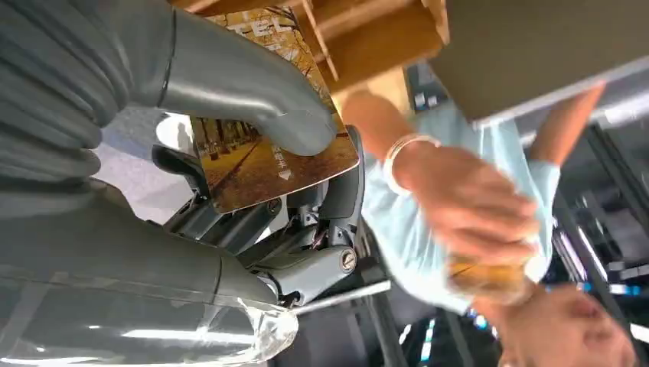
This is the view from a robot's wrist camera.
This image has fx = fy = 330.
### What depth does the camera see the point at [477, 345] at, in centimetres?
313.1

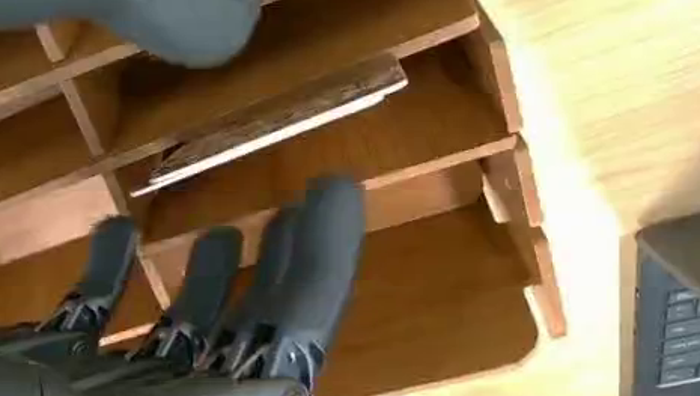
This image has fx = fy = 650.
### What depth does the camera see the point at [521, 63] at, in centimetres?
27.8

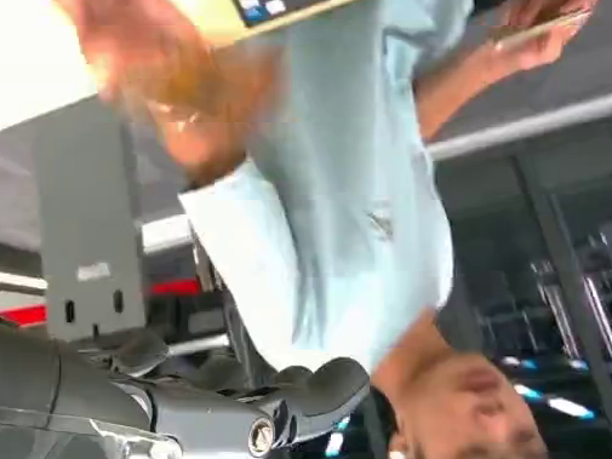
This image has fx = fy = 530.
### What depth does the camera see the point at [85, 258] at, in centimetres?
104.7

